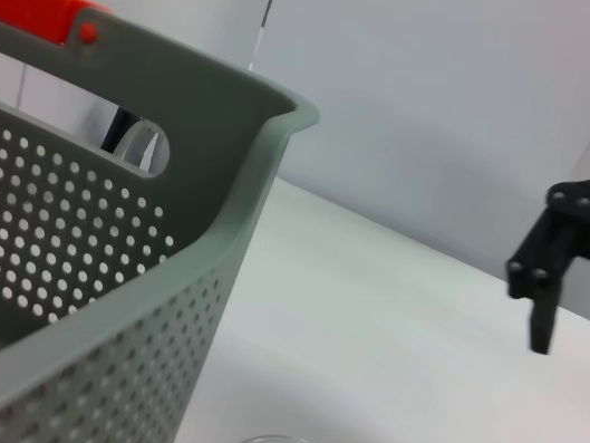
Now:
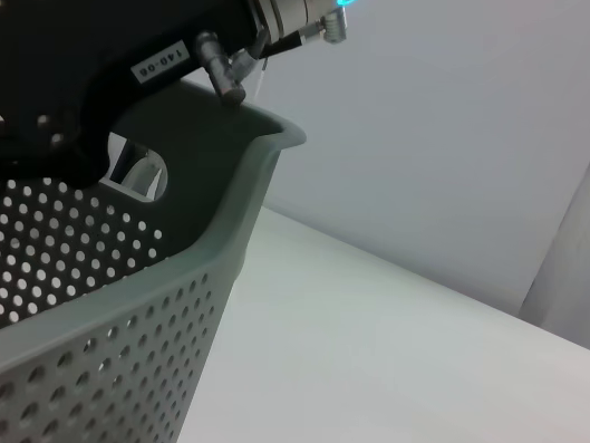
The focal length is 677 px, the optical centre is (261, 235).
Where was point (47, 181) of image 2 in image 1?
[41, 151]
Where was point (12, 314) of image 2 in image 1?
[6, 289]
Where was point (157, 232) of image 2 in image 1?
[158, 210]
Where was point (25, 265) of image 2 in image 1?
[18, 239]
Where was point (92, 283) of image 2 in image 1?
[89, 261]
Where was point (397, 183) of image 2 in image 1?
[398, 147]
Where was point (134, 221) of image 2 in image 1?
[133, 197]
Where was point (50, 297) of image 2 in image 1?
[45, 273]
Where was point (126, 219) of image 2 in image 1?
[125, 194]
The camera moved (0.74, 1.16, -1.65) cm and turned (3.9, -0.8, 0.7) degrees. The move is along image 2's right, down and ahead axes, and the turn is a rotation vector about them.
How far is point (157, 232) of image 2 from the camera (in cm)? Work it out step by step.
Match in image 1: (158, 210)
Lens distortion: small
Corrected for the turn = (158, 210) rotated by (-3.9, 0.8, -0.7) degrees = (168, 257)
Disparity in y = 257 − 232 = 25 px
Pixels from centre = 257 − 235 = 22 px
Depth = (focal length × move down − pixels from centre × move ahead) ÷ disparity = (677 × 1.16 − 22 × (-1.65)) ÷ 25 = (785.32 − (-36.3)) ÷ 25 = 821.62 ÷ 25 = 32.9 cm
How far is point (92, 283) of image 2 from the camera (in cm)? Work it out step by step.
Match in image 1: (89, 261)
Lens distortion: small
Corrected for the turn = (89, 261) rotated by (-3.9, 0.8, -0.7) degrees = (99, 309)
Disparity in y = 309 − 283 = 26 px
Pixels from centre = 309 − 235 = 74 px
Depth = (focal length × move down − pixels from centre × move ahead) ÷ disparity = (677 × 1.16 − 74 × (-1.65)) ÷ 26 = (785.32 − (-122.1)) ÷ 26 = 907.42 ÷ 26 = 34.9 cm
